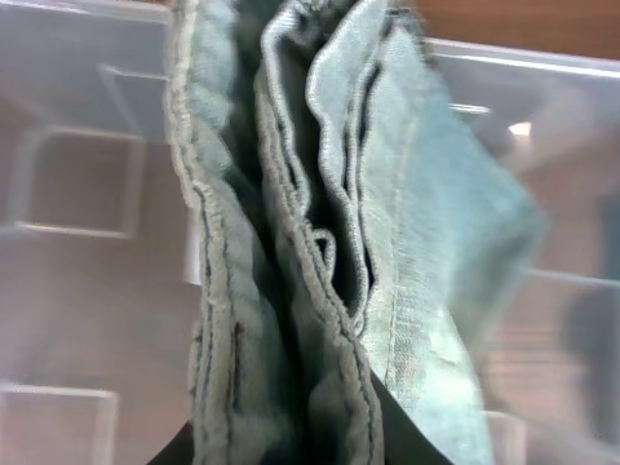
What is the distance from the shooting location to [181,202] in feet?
0.96

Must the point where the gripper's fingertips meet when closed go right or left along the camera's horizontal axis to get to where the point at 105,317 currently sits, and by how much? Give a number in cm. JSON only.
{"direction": "left", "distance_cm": 13.6}

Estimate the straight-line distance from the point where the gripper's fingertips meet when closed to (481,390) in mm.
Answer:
250

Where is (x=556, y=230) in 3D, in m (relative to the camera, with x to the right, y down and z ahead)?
(0.185, -0.001, 0.315)

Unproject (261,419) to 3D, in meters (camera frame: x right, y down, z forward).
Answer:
(-0.008, 0.031, 0.069)

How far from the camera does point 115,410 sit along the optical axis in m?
0.28

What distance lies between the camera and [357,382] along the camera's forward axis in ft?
0.23

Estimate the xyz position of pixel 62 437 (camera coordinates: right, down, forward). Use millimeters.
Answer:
(-163, 135, 271)

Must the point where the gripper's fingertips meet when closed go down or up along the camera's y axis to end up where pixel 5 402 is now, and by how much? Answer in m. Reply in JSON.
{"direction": "down", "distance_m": 0.078}

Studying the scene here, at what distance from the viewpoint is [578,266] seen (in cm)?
31.4

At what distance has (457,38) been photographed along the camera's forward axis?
0.32 m

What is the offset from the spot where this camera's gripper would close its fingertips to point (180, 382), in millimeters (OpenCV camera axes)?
(-85, 67, 185)

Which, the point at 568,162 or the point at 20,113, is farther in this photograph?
the point at 568,162

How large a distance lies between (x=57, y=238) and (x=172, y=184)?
0.09m

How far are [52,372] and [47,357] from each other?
0.43 inches

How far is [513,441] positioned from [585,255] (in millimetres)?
147

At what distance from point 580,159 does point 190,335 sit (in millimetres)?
317

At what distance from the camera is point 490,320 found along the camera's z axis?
0.30 meters

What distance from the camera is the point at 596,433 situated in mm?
304

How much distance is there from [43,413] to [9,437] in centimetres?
2.5

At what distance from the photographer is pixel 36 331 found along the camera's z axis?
0.28 metres

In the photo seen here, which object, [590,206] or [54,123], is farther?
[590,206]

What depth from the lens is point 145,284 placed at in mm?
284

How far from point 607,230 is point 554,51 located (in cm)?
14.5

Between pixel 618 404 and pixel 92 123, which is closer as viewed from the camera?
pixel 92 123
